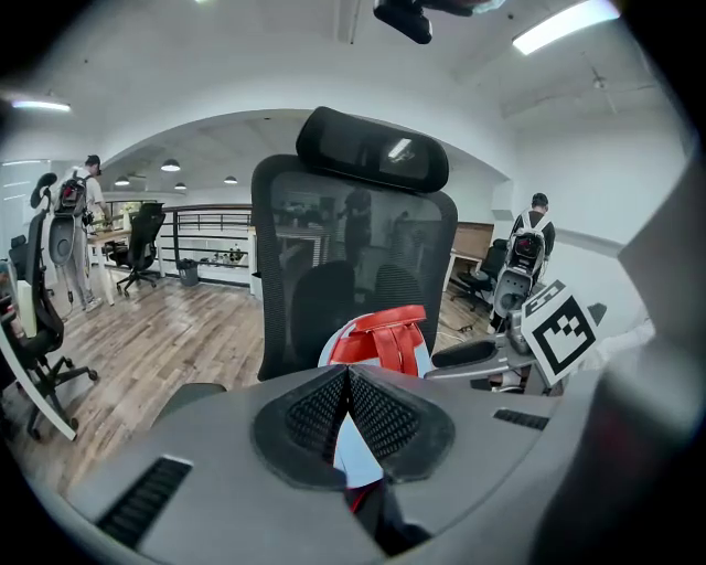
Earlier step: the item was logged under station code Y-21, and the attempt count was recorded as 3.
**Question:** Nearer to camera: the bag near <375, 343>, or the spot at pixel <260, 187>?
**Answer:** the bag near <375, 343>

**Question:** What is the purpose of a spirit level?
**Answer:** A spirit level is used to check whether a surface is perfectly horizontal or vertical.

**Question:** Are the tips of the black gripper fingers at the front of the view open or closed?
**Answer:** The gripper appears to be closed, with its fingertips meeting.

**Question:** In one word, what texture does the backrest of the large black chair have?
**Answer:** Mesh

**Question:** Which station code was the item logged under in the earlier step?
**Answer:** Station code Y-21

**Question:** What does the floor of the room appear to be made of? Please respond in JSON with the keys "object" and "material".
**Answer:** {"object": "floor", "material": "wood"}

